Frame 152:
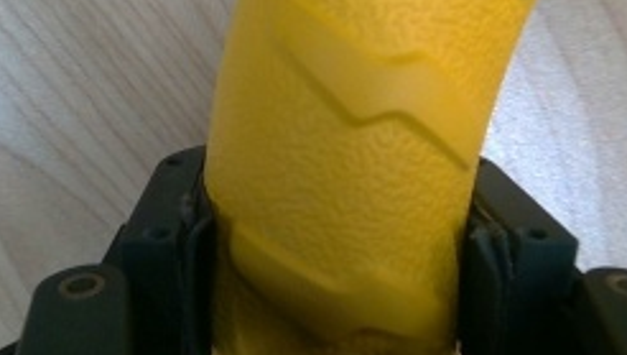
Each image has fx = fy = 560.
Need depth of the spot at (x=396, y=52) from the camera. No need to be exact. Approx. 6 centimeters
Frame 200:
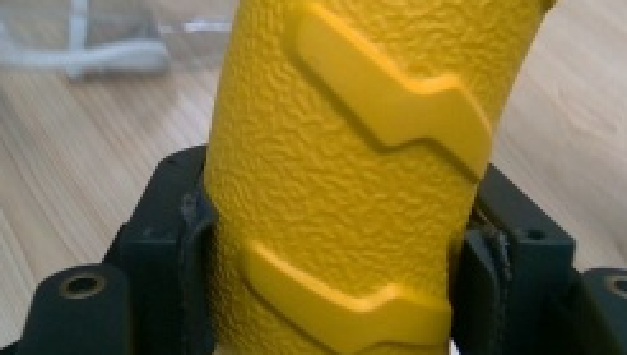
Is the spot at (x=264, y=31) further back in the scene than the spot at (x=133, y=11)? No
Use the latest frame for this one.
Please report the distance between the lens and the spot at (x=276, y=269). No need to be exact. Approx. 7 centimeters
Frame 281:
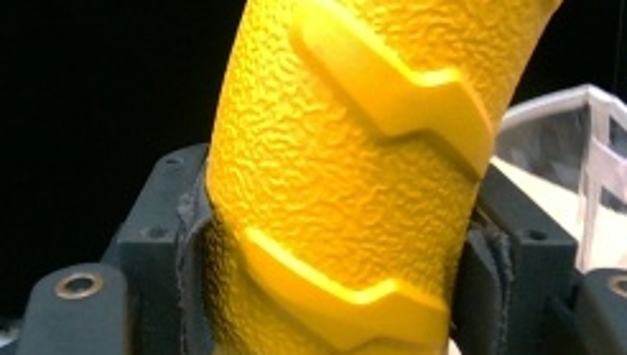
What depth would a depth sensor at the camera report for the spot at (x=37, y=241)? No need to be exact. Approx. 116 centimeters
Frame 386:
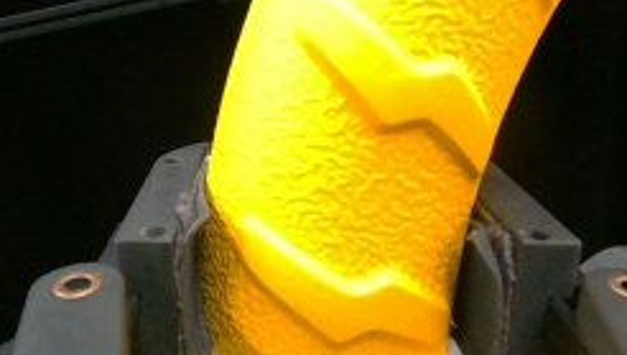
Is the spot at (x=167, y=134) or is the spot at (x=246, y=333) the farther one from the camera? The spot at (x=167, y=134)
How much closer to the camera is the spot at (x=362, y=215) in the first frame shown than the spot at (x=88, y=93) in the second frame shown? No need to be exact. 26 centimeters
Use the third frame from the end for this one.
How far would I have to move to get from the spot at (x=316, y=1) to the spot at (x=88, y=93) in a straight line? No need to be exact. Approx. 29 centimeters
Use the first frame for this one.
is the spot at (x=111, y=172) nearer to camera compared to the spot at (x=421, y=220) No
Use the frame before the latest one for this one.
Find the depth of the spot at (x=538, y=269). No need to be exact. Approx. 8 centimeters
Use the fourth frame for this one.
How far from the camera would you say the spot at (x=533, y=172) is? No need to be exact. Approx. 129 centimeters
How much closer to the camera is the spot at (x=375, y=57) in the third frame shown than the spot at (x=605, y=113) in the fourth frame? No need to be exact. 118 centimeters
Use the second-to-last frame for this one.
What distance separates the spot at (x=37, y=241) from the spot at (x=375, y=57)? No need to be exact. Approx. 126 centimeters
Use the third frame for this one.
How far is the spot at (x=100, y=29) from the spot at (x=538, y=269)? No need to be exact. Approx. 113 centimeters
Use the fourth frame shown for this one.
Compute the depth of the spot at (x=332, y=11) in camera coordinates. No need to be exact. Approx. 7 centimeters
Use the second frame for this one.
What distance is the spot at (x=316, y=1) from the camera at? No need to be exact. Approx. 6 centimeters
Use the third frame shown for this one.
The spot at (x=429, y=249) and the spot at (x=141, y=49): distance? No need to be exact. Approx. 114 centimeters
